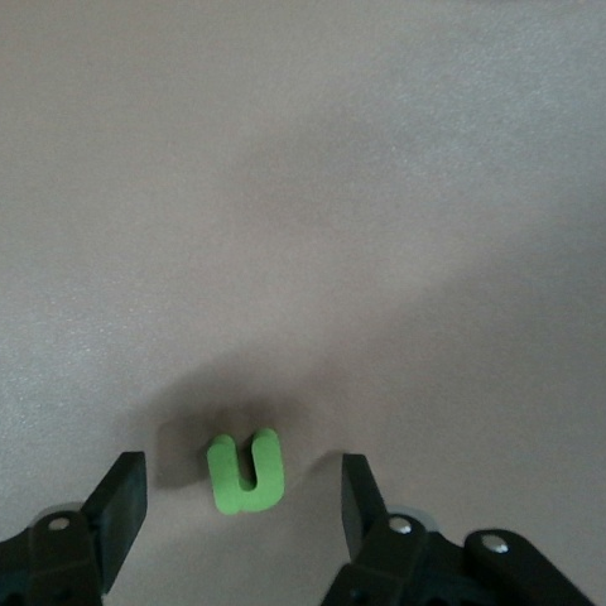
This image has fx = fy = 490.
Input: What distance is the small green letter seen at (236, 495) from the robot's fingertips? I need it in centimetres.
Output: Around 1.2 cm, I'd say.
